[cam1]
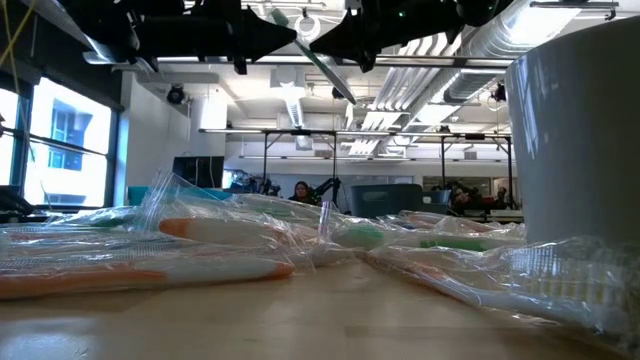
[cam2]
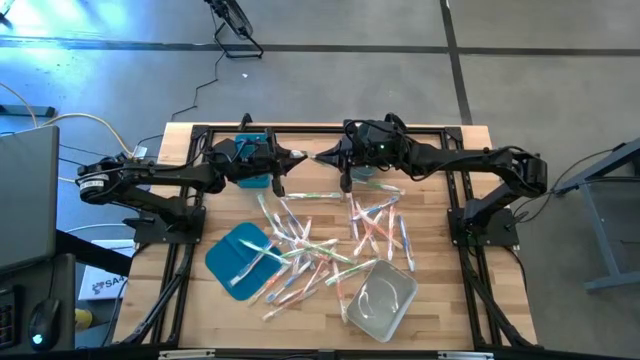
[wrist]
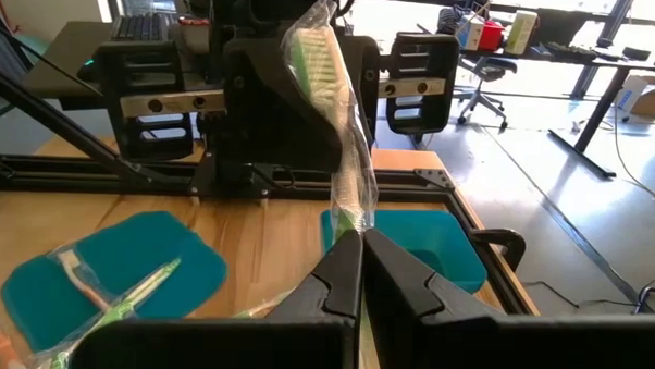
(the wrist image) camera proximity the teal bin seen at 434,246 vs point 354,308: Point 354,308.
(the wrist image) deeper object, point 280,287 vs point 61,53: Point 61,53.
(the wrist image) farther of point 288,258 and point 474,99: Point 474,99.
